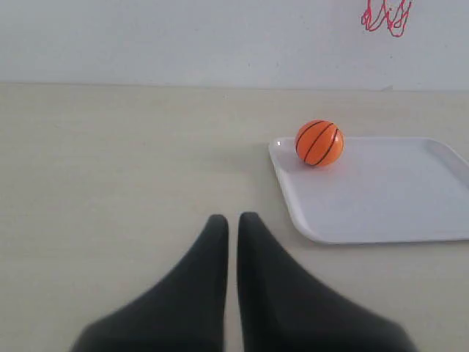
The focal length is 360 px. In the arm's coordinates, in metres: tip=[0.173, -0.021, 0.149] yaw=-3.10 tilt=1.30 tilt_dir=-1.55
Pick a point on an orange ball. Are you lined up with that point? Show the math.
Orange ball: at (319, 143)
Where the gripper would land if it went straight down: below the picture
Error right in the picture ≈ 0.112 m
Error up in the picture ≈ 0.283 m
Picture right, in the arm's axes = (cos(yaw), sin(yaw)) = (cos(-3.10), sin(-3.10)) = (-0.999, -0.042)
Picture up, in the arm's axes = (-sin(yaw), cos(yaw)) = (0.042, -0.999)
Move = error right × picture right + error up × picture up = 0.112 × (-0.999, -0.042) + 0.283 × (0.042, -0.999) = (-0.100, -0.287) m
Goal = tip + move = (0.173, -0.021) + (-0.100, -0.287) = (0.073, -0.308) m
Distance to move = √((-0.100)² + (-0.287)²) = 0.304 m
Lined up (within 0.02 m)? 0.304 ≥ 0.02, so no
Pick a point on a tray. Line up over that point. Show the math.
Tray: at (380, 197)
Where the gripper would land if it went straight down: below the picture
Error right in the picture ≈ 0.183 m
Error up in the picture ≈ 0.237 m
Picture right, in the arm's axes = (cos(yaw), sin(yaw)) = (cos(-3.10), sin(-3.10)) = (-0.999, -0.042)
Picture up, in the arm's axes = (-sin(yaw), cos(yaw)) = (0.042, -0.999)
Move = error right × picture right + error up × picture up = 0.183 × (-0.999, -0.042) + 0.237 × (0.042, -0.999) = (-0.173, -0.244) m
Goal = tip + move = (0.173, -0.021) + (-0.173, -0.244) = (0.000, -0.265) m
Distance to move = √((-0.173)² + (-0.244)²) = 0.299 m
Lined up before the move (within 0.02 m)? 0.299 ≥ 0.02, so no
